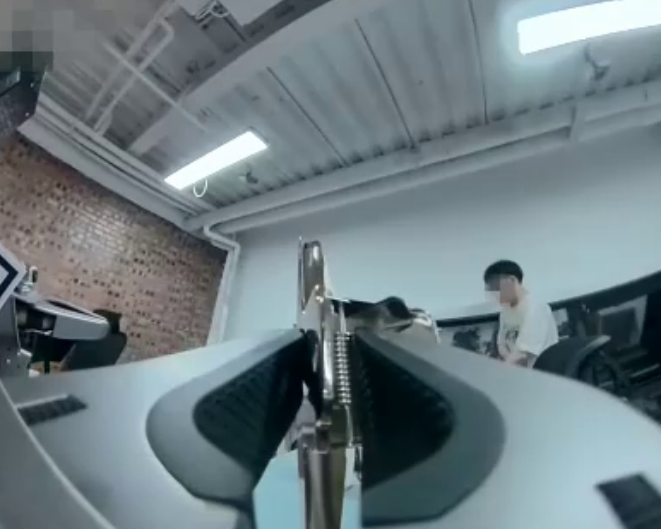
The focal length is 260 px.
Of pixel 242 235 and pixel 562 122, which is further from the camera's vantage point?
pixel 242 235

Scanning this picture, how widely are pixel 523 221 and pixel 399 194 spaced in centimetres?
109.6

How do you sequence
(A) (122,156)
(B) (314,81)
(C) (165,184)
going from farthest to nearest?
(C) (165,184), (A) (122,156), (B) (314,81)

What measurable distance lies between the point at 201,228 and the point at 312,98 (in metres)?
1.90

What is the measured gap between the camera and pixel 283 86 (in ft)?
5.05

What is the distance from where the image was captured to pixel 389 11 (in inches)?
39.08

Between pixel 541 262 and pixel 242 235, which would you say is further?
pixel 242 235

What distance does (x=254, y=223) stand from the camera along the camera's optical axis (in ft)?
8.49

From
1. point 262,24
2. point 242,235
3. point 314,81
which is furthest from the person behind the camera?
point 242,235

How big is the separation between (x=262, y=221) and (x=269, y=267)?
563 millimetres

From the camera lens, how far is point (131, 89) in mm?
1431

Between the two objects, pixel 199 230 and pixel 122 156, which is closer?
pixel 122 156

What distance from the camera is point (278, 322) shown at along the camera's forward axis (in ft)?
8.57

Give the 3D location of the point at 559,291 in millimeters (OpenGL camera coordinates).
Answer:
(1581, -281, -1505)

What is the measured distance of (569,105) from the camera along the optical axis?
110.7cm

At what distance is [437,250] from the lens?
2036mm

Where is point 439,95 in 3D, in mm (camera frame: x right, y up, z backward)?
(819, 1209, -1538)

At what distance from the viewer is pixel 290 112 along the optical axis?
5.793 feet

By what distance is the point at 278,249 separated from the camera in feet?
9.44

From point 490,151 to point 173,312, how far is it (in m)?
3.27

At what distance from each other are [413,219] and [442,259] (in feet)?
1.44

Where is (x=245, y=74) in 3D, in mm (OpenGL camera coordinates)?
(-509, 1072, -1188)

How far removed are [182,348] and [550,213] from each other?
3.64 metres
